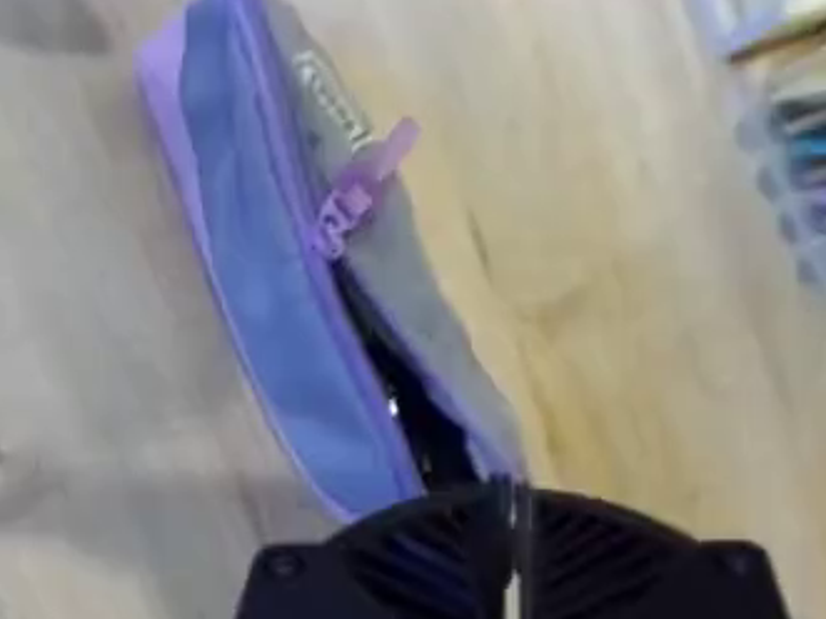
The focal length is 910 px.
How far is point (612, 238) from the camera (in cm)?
43.6
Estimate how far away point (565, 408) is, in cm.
42.6
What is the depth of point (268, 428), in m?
0.38
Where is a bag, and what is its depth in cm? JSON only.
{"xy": [383, 403], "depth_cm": 29.6}
